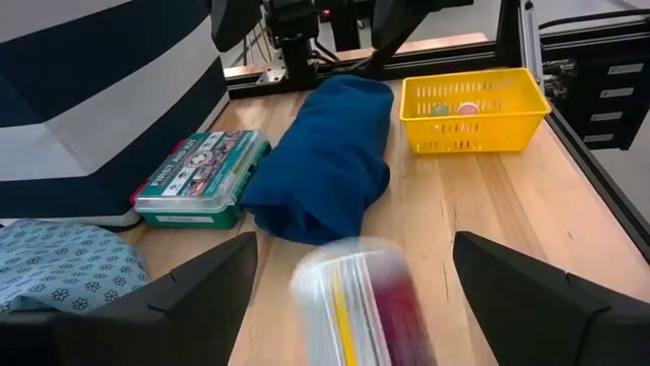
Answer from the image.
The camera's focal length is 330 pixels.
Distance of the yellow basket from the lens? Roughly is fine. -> 354 millimetres
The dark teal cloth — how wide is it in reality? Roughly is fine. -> 122 millimetres
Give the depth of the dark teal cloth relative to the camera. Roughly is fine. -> 302 millimetres
